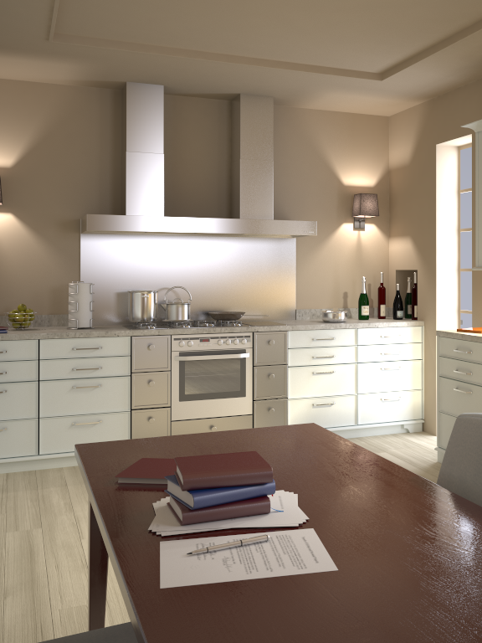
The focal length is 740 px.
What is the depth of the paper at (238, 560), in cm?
130.8
